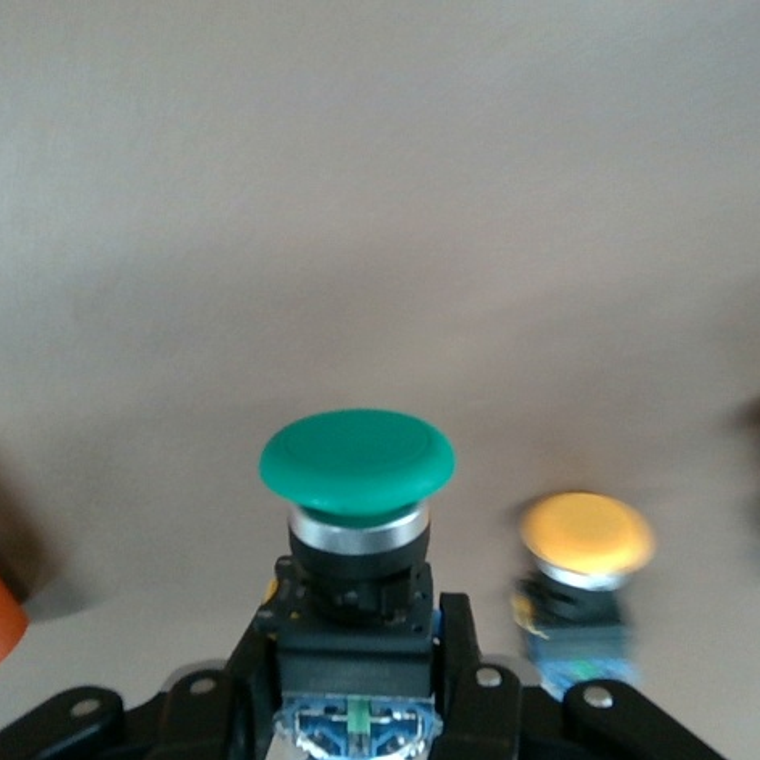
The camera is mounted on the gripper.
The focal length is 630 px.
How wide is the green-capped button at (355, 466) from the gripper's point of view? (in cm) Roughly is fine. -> 4 centimeters.
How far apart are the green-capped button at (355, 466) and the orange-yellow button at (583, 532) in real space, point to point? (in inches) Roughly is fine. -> 5 inches.
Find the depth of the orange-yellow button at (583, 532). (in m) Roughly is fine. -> 0.21 meters.
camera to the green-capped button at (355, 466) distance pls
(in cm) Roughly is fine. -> 12 centimeters.
